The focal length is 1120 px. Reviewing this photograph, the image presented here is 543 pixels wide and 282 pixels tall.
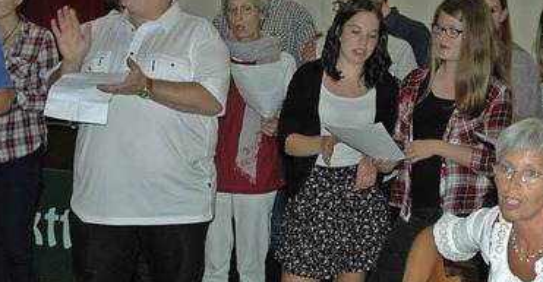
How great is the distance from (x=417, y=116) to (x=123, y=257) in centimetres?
116

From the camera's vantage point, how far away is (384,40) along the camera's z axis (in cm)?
424

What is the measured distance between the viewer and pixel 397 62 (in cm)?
489

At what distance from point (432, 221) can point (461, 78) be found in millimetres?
517

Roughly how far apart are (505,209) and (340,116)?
1.58 metres

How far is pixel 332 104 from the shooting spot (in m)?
4.19

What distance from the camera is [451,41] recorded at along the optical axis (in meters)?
3.95

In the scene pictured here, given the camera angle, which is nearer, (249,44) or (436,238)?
(436,238)

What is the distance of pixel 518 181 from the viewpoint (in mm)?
2640

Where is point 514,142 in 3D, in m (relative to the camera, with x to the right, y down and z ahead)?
(0.58, 0.00, 2.66)

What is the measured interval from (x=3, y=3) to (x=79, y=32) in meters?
1.14

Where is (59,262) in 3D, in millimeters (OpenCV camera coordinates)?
(-1171, 671, 6237)

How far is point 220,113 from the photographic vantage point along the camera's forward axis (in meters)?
3.97

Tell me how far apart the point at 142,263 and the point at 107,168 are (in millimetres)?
1130

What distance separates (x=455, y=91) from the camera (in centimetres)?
395

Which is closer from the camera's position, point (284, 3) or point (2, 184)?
point (2, 184)

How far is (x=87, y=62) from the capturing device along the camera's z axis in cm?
400

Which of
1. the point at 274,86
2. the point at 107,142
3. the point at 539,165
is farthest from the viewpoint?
the point at 274,86

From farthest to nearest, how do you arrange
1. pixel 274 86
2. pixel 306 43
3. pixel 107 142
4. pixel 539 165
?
pixel 306 43 > pixel 274 86 > pixel 107 142 > pixel 539 165

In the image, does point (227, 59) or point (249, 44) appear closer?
point (227, 59)

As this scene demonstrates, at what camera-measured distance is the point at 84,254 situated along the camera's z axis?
13.0 feet

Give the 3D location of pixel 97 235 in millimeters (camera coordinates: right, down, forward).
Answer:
(-604, 331, 3919)

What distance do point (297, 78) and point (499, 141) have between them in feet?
5.37
